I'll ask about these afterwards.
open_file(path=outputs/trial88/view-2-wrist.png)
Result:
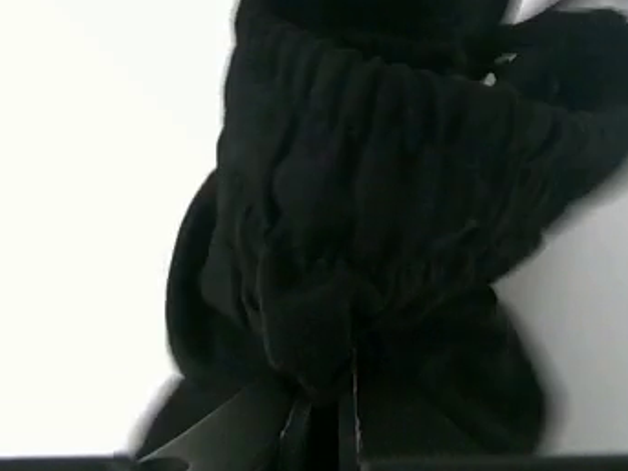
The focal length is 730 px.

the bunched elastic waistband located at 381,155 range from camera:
12.0 cm
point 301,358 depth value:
11.2 cm
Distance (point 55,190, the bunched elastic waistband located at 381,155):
38.7 cm
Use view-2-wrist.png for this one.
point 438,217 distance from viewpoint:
12.4 cm
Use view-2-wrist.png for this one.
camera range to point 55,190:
46.5 cm
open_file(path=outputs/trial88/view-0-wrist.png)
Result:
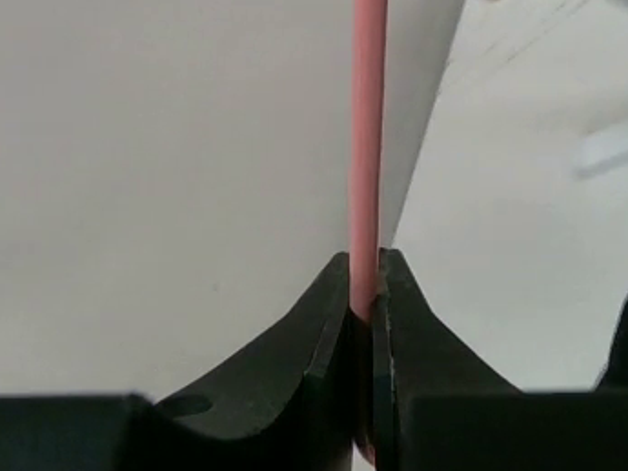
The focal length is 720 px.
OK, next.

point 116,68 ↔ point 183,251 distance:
20.8 cm
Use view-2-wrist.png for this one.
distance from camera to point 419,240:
12.4 cm
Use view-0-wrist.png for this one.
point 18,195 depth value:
73.3 cm
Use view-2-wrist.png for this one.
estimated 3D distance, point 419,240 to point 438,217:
0.5 cm
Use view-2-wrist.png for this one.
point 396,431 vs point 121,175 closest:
Point 396,431
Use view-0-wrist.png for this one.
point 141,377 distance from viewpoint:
82.5 cm
